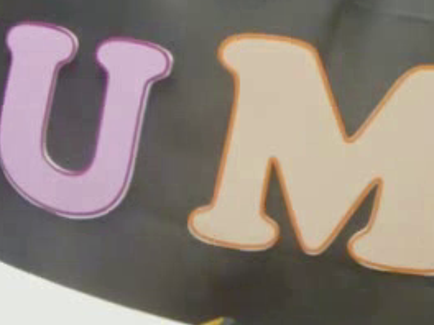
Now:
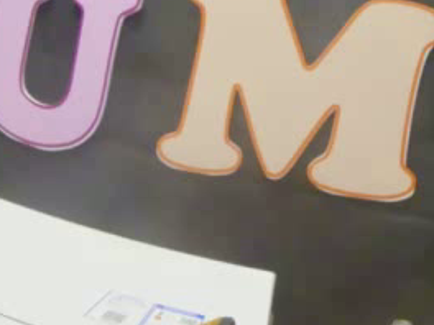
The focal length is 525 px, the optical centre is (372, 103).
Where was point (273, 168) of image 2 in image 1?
[312, 243]
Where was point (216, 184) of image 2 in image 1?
[251, 260]
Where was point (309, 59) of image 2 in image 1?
[350, 130]
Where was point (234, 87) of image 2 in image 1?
[270, 160]
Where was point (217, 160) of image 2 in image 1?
[253, 234]
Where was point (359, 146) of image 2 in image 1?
[402, 220]
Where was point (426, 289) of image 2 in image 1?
out of view
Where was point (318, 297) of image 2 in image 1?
out of view
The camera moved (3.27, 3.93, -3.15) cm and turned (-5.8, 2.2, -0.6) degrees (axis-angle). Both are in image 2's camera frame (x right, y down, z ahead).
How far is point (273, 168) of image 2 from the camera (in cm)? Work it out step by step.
Same point in image 1: (312, 243)
Lens distortion: too large to triangulate
Depth: about 74.6 cm
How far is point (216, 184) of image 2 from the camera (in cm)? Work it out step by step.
Same point in image 1: (251, 260)
Lens distortion: too large to triangulate
Depth: about 74.0 cm
